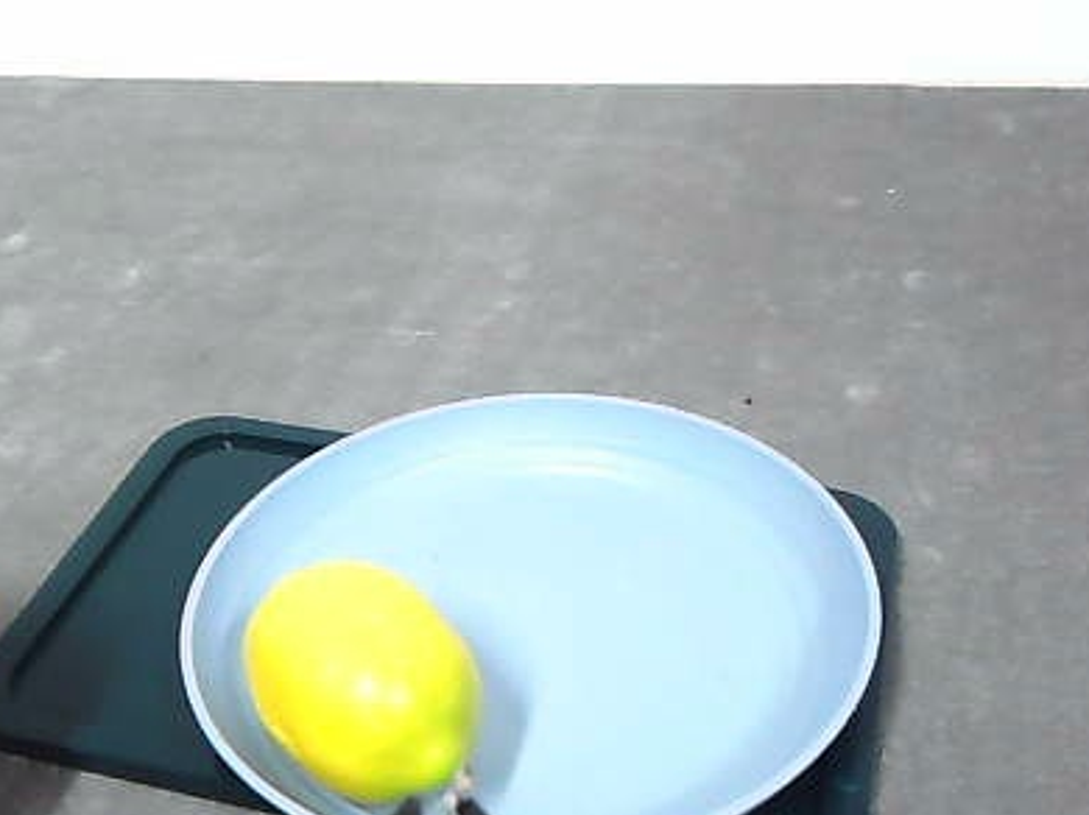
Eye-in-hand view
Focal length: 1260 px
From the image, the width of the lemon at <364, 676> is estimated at 7.0 centimetres.
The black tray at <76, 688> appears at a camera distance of 39.2 centimetres.
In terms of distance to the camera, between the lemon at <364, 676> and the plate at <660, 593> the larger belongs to the plate.
